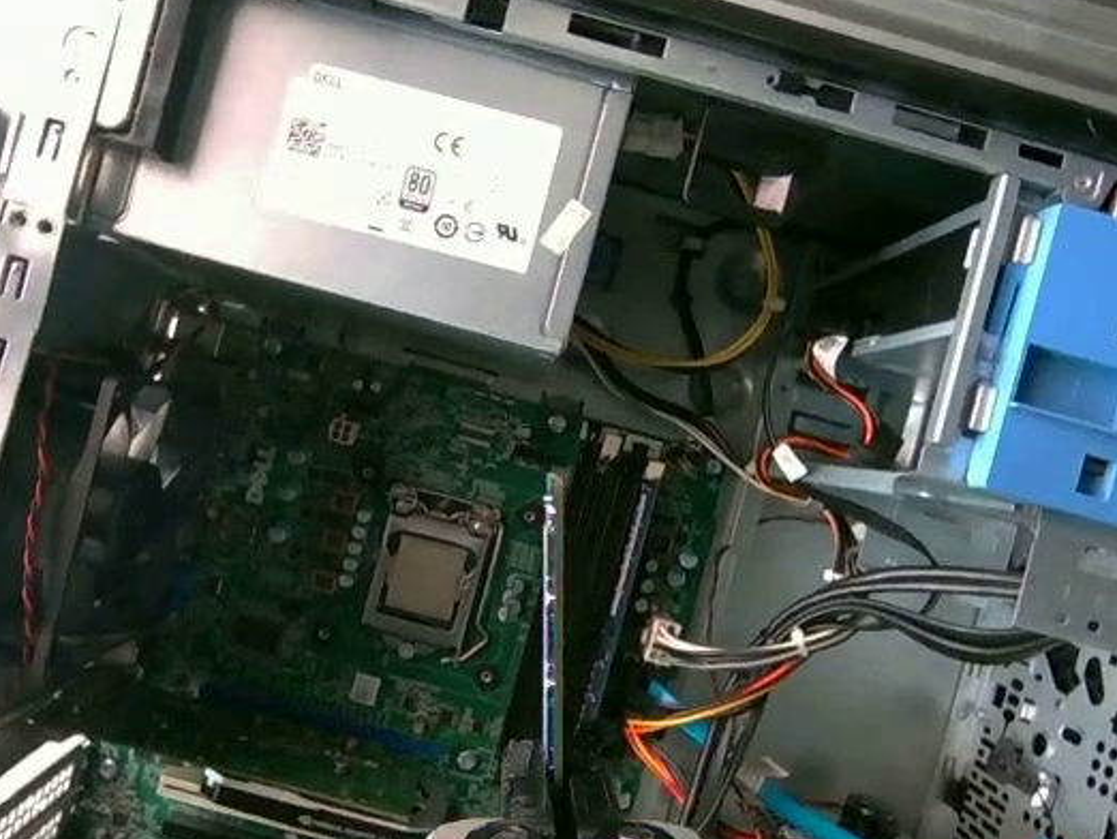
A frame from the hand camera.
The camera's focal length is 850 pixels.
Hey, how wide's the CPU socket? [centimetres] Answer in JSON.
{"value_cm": 4.8}
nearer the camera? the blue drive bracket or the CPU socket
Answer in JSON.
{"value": "blue drive bracket"}
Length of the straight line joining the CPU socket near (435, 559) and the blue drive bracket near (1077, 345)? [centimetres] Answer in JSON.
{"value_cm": 25.0}
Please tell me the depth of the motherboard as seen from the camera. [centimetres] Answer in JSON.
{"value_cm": 38.1}
